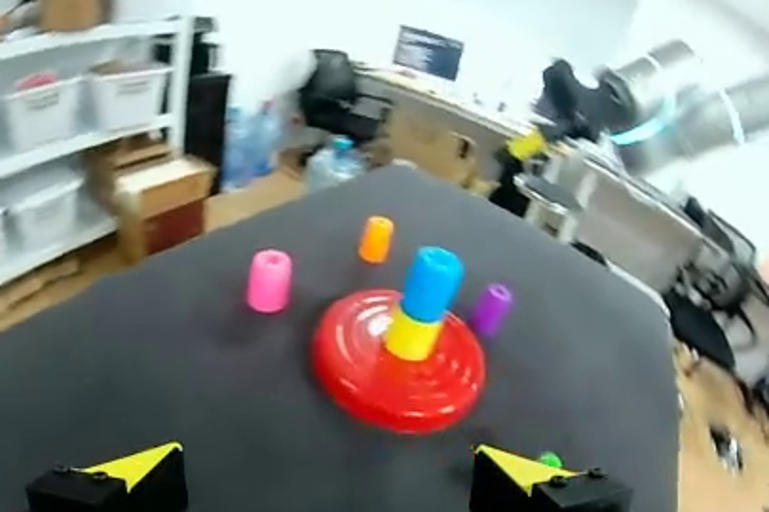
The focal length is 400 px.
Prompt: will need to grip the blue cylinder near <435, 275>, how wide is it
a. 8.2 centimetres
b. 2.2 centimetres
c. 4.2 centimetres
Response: c

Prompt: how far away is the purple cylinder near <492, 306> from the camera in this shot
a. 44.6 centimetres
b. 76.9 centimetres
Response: a

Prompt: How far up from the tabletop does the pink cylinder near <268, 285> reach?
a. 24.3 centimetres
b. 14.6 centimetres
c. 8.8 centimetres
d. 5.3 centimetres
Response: d

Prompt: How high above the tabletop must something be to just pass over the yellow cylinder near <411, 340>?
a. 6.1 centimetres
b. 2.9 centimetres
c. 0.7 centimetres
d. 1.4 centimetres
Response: a

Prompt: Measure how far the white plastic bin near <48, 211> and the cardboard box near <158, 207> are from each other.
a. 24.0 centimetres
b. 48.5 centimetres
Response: b

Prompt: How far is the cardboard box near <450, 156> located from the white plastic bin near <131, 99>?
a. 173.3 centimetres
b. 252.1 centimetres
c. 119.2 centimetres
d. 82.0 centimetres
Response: a

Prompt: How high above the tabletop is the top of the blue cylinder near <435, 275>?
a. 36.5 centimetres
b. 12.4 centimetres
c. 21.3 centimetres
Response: b

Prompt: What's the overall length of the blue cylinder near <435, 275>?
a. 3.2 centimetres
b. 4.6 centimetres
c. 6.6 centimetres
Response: c

